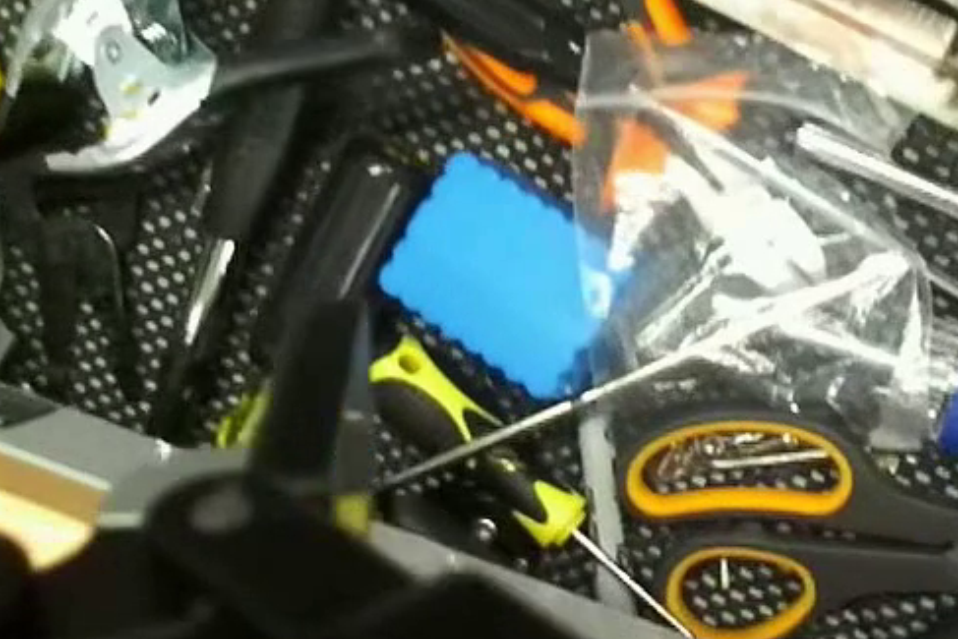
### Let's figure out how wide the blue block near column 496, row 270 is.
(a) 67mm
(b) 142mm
(a)

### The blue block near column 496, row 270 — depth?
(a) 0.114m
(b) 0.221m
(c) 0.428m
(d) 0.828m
(c)

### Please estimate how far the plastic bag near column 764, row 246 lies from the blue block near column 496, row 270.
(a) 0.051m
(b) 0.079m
(b)

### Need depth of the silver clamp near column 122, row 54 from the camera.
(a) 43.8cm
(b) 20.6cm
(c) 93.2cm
(a)

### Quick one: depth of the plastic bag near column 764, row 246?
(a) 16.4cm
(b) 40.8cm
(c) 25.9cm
(b)

